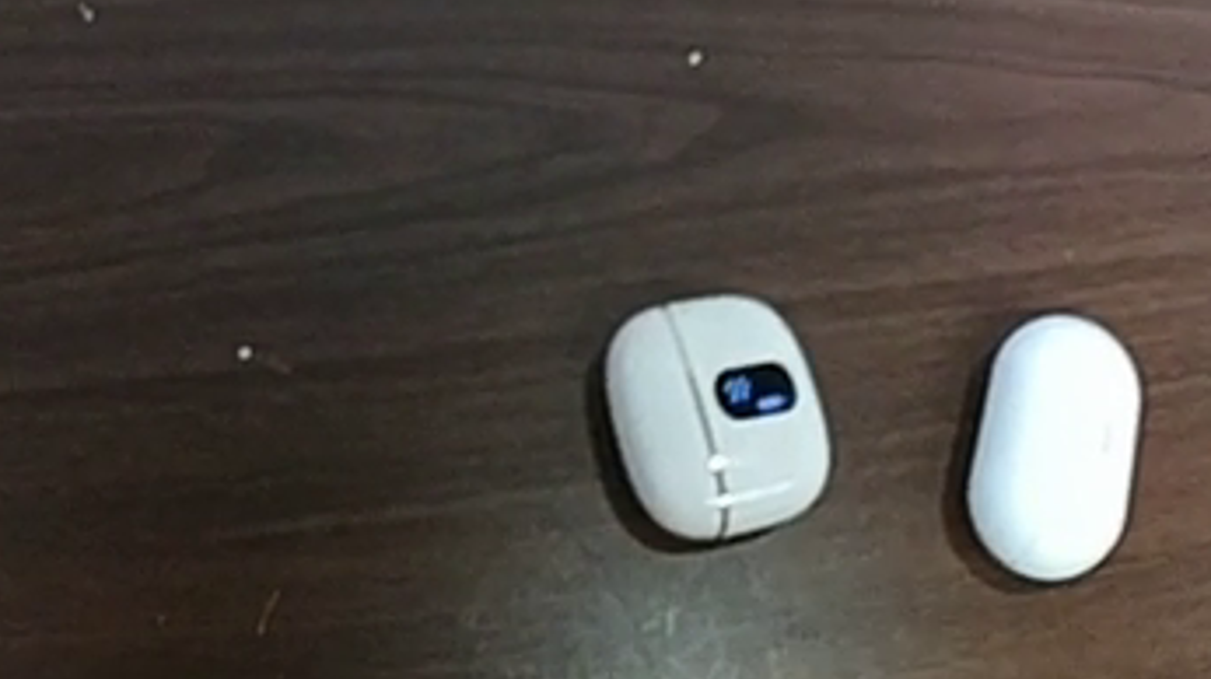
Depth to the white charging case at (708, 383), please.

The depth of the white charging case at (708, 383) is 249 mm.

How wide should I open the fingers to get around the white charging case at (708, 383)?

The white charging case at (708, 383) is roughly 46 mm across.

